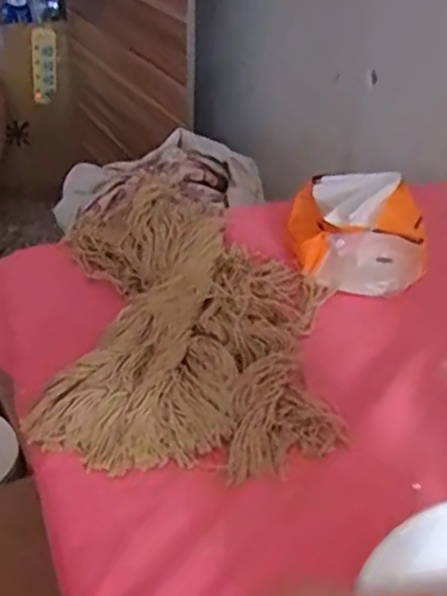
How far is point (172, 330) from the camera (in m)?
0.56
